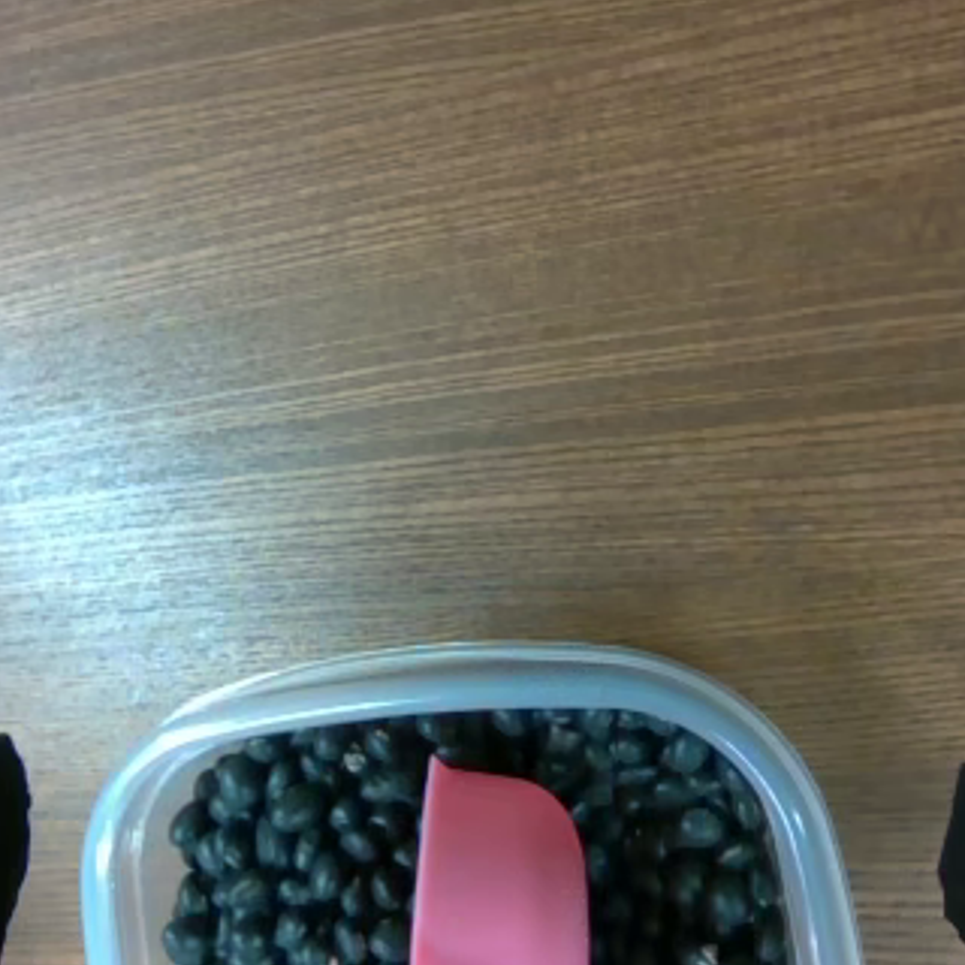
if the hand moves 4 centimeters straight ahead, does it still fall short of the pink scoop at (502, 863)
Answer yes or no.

Yes.

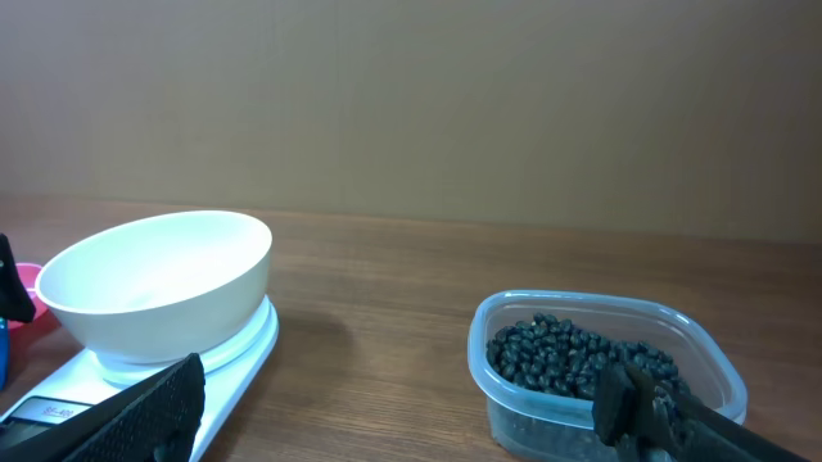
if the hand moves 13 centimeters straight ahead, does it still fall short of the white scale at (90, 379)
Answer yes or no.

Yes.

